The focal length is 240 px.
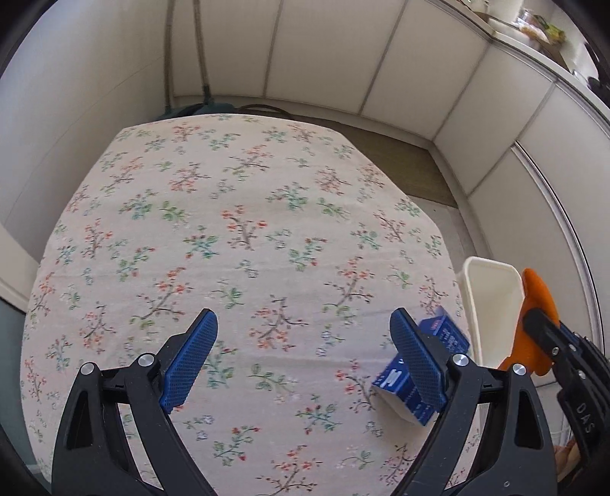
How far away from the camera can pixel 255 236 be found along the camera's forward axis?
0.267 metres

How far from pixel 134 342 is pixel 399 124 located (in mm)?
1162

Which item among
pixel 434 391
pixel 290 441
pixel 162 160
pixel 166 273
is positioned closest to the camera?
pixel 434 391

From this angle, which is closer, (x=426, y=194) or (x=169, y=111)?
(x=169, y=111)

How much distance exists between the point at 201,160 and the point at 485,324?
670 mm

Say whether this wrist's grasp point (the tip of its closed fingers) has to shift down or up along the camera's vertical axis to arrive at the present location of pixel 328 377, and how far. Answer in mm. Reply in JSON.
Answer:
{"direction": "down", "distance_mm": 90}

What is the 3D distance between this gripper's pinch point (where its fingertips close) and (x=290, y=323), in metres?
0.104

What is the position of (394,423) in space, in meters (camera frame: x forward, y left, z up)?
(0.187, -0.096, -0.186)

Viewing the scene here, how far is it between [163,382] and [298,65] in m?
0.964

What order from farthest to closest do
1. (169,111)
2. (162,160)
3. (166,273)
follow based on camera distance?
(169,111) → (162,160) → (166,273)

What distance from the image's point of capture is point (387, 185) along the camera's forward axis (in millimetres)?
390

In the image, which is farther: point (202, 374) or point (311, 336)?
point (311, 336)

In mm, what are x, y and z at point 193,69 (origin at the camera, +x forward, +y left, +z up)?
(640, 437, 705)

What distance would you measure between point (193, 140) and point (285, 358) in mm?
335

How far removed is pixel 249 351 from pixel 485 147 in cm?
98.9

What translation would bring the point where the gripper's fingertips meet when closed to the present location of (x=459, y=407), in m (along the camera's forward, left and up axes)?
(-0.085, -0.046, -0.012)

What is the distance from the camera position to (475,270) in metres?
0.348

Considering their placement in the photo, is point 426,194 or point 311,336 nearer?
point 311,336

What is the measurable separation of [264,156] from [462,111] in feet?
3.184

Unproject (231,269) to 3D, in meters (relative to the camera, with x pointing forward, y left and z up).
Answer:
(0.241, 0.077, -0.021)

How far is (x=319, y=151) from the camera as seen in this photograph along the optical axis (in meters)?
0.367

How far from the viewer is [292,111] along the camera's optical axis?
897 millimetres

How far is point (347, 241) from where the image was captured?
29.2 centimetres

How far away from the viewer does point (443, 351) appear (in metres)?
0.075

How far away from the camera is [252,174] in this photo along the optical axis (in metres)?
0.305

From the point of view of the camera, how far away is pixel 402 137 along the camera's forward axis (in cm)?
98.5

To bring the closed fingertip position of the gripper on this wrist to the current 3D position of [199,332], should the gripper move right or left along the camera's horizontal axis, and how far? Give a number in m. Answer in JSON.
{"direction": "left", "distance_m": 0.046}
